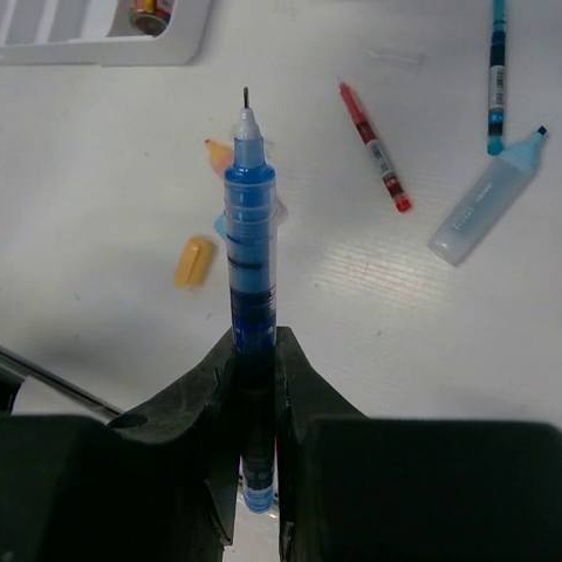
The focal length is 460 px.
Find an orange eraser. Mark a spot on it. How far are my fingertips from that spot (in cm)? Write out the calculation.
Where the fingertips would meet: at (260, 336), depth: about 14.9 cm
Orange eraser: at (196, 256), depth: about 38.7 cm
Ahead = object depth - fingertip depth = 38.7 - 14.9 = 23.8 cm
Right of the fingertips: about -6.3 cm
Down from the fingertips: about -3.6 cm
Total distance = sqrt(ahead^2 + right^2 + down^2) = sqrt(23.8^2 + (-6.3)^2 + (-3.6)^2) = 24.9 cm
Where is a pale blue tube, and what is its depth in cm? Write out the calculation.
Pixel: (514, 169)
Edge pixels: (442, 257), (546, 130)
Apparent span = sqrt((546 - 442)^2 + (257 - 130)^2) = 164 px
True span: about 10.2 cm
Distance = focal length * true span / apparent span = 460 * 10.2 / 164 = 28.6 cm
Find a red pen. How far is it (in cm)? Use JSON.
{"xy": [378, 155], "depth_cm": 33.4}
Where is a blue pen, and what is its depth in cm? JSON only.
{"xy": [495, 145], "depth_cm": 30.2}
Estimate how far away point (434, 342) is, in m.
0.31
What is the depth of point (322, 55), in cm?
37.4
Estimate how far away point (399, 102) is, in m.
0.34
